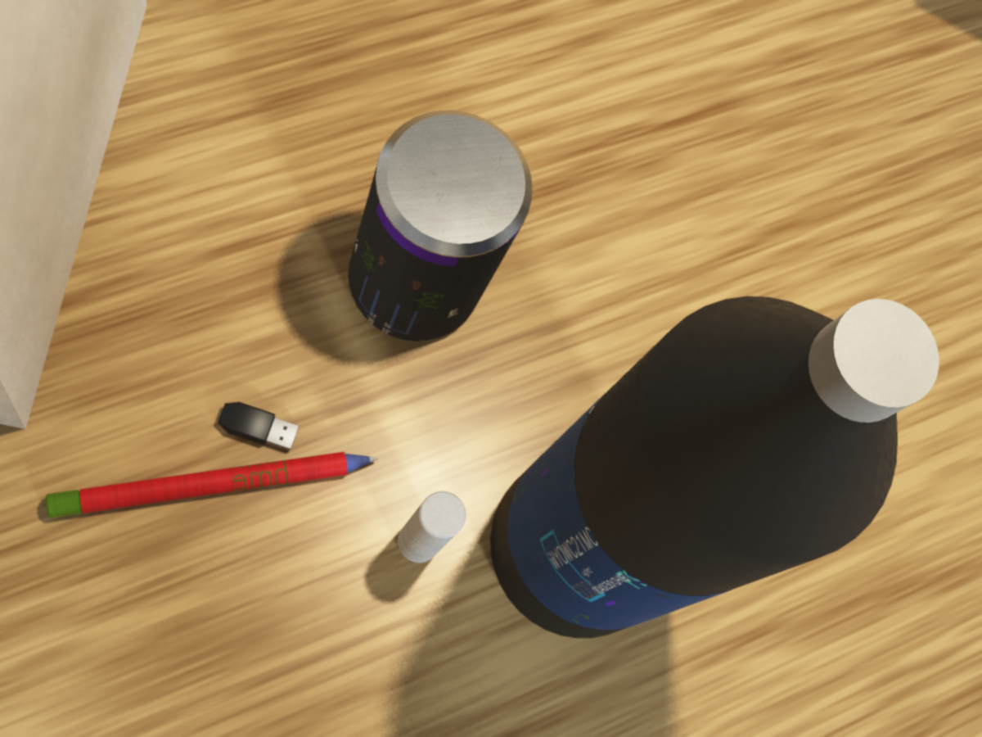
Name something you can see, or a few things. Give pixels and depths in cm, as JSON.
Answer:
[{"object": "USB stick", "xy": [257, 425], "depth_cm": 62.5}, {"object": "pen", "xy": [202, 483], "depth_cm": 60.9}]

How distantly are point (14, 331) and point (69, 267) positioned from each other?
3.71 inches

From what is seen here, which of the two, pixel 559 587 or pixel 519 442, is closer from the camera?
pixel 559 587

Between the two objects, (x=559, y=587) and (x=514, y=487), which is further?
(x=514, y=487)

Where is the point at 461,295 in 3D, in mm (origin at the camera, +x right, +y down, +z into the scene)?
(-13, -33, 600)

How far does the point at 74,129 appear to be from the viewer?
1.875ft

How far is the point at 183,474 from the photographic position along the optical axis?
61.2 cm

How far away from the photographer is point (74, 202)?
60.9cm

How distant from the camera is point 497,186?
55.8cm

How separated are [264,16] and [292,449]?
0.752 ft

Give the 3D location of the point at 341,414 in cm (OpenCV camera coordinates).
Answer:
(-7.1, 2.2, 64.3)

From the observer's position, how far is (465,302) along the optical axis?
24.23 inches

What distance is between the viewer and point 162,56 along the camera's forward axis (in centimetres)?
67.8

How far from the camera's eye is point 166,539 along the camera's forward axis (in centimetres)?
61.0

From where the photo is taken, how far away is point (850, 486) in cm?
39.6

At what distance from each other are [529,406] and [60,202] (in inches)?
9.36

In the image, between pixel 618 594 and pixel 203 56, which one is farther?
pixel 203 56

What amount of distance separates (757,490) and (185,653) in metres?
0.307
